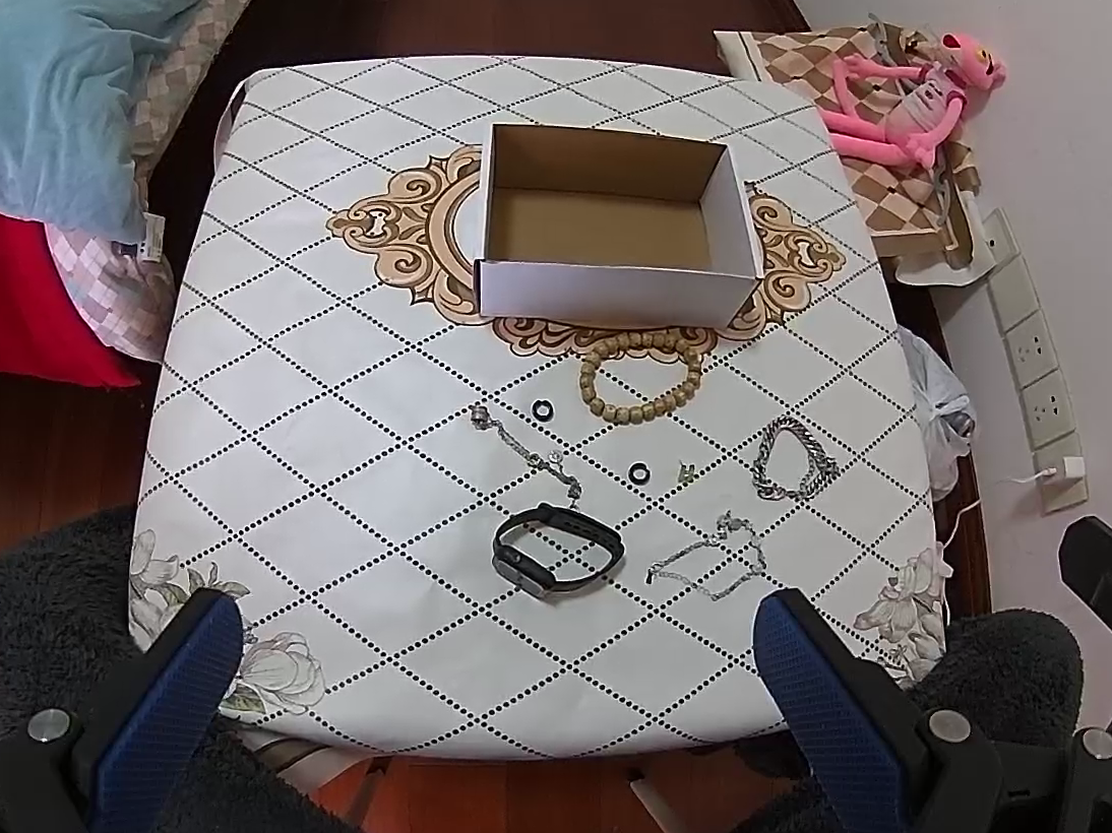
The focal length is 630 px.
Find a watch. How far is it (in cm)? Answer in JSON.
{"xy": [514, 566], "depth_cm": 34.0}
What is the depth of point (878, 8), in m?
0.85
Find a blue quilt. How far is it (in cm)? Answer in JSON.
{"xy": [22, 135], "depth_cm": 36.7}
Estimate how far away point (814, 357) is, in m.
0.42
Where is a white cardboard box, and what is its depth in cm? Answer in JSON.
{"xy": [604, 227], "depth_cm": 45.3}
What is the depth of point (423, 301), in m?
0.43
